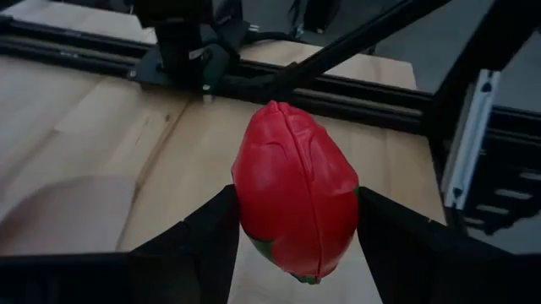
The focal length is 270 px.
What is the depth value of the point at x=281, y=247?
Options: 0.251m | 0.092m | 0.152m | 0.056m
0.092m
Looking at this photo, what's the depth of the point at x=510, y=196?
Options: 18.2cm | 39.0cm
39.0cm
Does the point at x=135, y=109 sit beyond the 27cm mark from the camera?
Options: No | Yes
Yes
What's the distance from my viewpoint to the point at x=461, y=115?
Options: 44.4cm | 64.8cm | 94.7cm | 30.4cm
30.4cm
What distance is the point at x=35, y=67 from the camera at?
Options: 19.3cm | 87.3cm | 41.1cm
41.1cm
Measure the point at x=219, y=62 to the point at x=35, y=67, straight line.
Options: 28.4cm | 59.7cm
28.4cm
